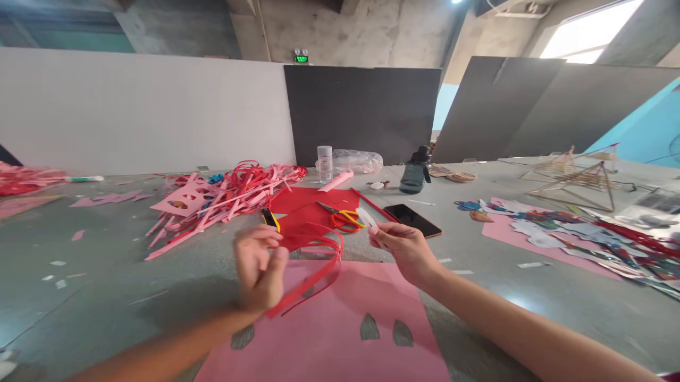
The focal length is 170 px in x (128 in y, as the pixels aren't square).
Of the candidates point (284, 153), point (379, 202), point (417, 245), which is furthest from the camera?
point (284, 153)

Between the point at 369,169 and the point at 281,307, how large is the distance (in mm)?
732

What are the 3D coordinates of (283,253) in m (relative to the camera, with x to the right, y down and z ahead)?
(-0.075, 0.109, 0.220)

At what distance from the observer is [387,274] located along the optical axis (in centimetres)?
32.4

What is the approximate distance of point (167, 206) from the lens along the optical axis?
50.2 cm

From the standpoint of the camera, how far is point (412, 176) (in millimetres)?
595

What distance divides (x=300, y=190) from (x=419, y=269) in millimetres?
502

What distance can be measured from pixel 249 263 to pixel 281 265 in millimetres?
39

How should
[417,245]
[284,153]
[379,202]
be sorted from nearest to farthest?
[417,245] → [379,202] → [284,153]

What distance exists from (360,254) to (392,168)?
0.722 metres

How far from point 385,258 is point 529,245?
1.203ft

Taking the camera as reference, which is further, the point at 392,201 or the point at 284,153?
the point at 284,153

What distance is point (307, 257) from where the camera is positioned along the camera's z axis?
0.364 metres

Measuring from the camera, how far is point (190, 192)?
0.558 m

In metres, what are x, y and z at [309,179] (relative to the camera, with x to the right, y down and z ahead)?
(-0.144, -0.073, 0.786)

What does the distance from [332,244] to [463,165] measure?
42.19 inches

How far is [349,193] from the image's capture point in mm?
635

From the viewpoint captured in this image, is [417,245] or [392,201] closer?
[417,245]

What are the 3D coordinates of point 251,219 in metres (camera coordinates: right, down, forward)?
(-0.261, 0.111, 0.491)

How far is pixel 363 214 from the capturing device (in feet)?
0.998

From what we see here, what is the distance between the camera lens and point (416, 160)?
581 mm

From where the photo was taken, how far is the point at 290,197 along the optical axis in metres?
0.590

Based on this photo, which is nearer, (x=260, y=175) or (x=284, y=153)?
(x=260, y=175)
